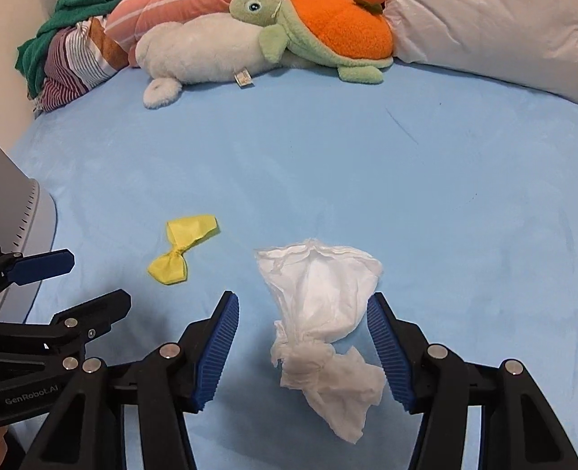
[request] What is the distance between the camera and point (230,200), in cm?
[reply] 23.7cm.
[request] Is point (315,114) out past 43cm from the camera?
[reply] Nope.
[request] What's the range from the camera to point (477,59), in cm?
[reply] 27.2cm.
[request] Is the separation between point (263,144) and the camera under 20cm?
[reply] Nope.
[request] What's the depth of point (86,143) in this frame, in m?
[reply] 0.364m.
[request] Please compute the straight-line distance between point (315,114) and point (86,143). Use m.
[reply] 0.388m.
